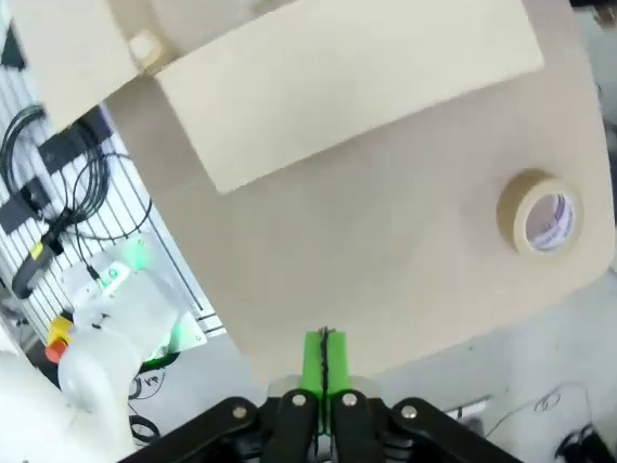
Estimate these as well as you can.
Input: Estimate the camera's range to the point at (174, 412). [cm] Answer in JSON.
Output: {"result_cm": 175.7}
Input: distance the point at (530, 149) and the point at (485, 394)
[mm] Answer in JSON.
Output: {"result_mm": 1716}
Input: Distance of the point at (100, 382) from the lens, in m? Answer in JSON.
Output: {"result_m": 0.424}
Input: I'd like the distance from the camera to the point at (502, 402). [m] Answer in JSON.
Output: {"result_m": 1.748}
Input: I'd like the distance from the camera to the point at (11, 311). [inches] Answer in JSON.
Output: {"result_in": 29.1}
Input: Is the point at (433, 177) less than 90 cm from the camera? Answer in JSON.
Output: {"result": true}
